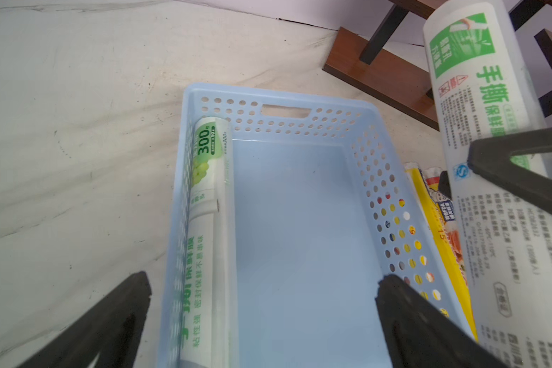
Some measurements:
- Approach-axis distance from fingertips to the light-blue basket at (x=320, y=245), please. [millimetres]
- around 154 mm
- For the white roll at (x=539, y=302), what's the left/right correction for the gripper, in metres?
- right by 0.123 m
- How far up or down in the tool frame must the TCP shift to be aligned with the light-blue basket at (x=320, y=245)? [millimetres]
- down by 143 mm
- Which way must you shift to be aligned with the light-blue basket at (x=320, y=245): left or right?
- right
